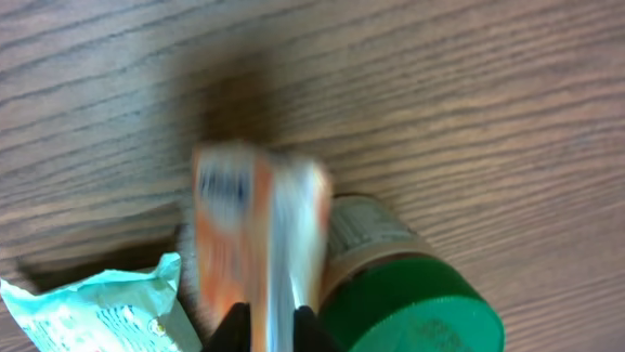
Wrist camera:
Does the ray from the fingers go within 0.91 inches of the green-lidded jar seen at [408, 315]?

No.

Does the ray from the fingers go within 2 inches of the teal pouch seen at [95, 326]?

No.

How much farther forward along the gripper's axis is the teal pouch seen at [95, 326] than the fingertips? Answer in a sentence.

The along-axis distance from the fingertips to the teal pouch seen at [95, 326] works out to 4.8 centimeters.

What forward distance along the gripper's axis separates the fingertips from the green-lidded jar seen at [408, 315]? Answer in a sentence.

The gripper's remaining advance to be level with the green-lidded jar seen at [408, 315] is 1.4 centimeters.

